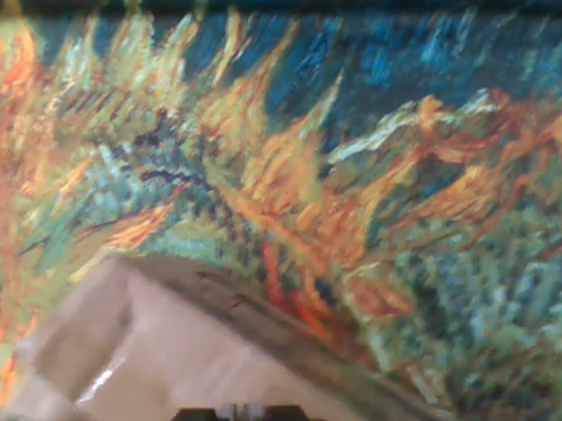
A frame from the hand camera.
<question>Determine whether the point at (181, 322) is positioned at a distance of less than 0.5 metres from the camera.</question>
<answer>Yes</answer>
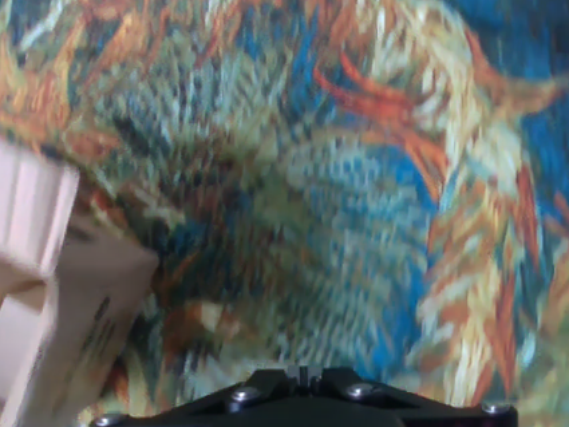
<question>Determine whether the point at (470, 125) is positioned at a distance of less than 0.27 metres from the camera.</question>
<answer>No</answer>
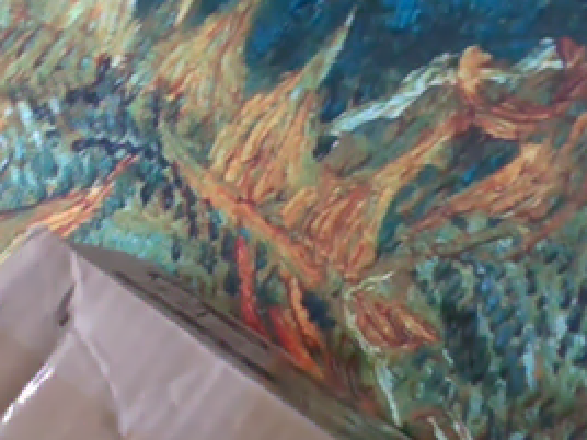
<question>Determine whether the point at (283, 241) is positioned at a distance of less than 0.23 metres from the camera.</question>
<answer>No</answer>
